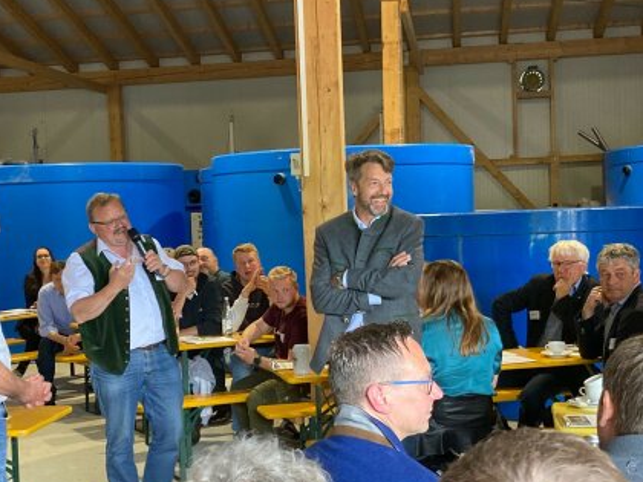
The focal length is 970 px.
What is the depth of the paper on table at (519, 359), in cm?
506.1
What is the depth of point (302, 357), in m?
5.00
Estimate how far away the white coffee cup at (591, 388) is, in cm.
379.3
